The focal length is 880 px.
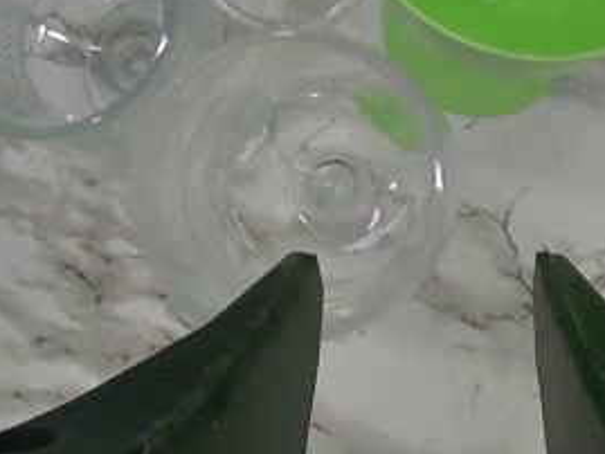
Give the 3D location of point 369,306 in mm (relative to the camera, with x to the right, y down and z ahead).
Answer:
(26, 30, 340)

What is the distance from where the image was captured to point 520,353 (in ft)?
1.099

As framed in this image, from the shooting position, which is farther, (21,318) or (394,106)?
(21,318)

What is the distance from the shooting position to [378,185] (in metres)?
0.339

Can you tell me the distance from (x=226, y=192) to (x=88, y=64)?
67 millimetres

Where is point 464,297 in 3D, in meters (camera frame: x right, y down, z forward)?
(0.062, 0.027, 0.337)

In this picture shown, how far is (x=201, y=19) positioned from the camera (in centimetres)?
33.8

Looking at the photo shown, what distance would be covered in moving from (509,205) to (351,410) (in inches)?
3.87

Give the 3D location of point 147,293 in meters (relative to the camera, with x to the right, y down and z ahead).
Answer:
(-0.057, 0.024, 0.351)

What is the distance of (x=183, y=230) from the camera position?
1.133 feet

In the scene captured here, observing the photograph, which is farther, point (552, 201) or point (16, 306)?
point (16, 306)

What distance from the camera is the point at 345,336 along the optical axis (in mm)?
343

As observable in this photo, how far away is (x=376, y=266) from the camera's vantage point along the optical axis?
1.114 ft

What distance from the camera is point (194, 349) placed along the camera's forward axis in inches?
4.20

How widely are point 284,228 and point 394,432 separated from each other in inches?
3.49

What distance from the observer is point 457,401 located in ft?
1.111

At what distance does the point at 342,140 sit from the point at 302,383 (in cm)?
21.6

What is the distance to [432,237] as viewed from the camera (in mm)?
337

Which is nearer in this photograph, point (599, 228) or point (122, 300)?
point (599, 228)

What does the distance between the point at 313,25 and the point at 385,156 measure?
5.7 centimetres
